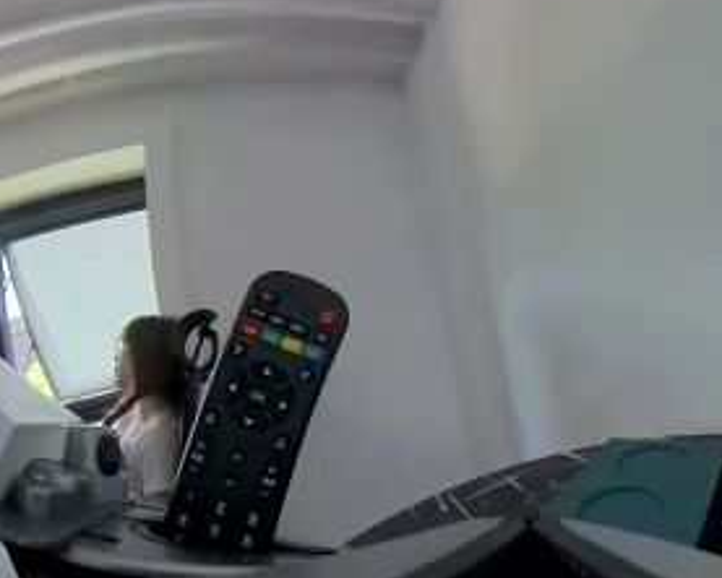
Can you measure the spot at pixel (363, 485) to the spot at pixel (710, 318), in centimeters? about 140.1 cm
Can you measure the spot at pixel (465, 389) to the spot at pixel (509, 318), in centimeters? about 52.1 cm
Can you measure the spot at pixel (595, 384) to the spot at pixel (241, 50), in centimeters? about 159.1 cm
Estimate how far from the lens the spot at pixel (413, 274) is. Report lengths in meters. about 1.598 m
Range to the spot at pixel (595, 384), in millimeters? about 712 mm
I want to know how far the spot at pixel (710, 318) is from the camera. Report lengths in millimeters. about 420 mm
